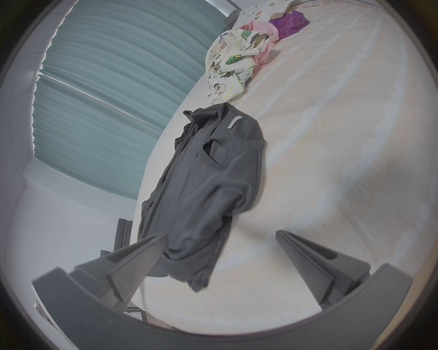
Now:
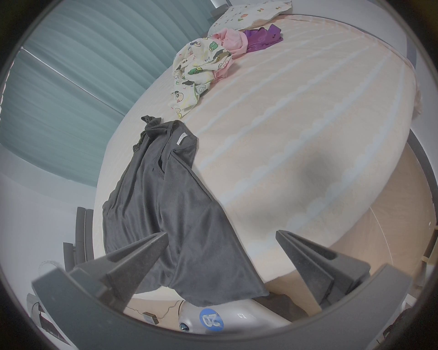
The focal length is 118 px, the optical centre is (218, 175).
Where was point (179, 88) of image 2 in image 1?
[219, 81]
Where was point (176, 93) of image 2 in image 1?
[217, 85]
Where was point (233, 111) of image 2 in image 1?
[297, 86]
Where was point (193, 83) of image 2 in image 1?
[233, 73]
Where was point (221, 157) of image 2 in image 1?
[303, 138]
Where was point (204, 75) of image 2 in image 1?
[245, 62]
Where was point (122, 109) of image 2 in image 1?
[160, 126]
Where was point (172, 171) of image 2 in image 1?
[228, 166]
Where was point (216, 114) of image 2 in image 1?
[273, 94]
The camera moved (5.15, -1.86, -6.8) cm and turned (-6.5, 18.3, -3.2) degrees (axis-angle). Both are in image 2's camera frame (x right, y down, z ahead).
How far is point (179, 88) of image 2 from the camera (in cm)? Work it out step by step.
In image 1: (219, 81)
Lens distortion: too large to triangulate
Estimated depth ~ 27.4 cm
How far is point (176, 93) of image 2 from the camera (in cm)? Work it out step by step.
In image 1: (217, 85)
Lens distortion: too large to triangulate
Estimated depth ~ 27.6 cm
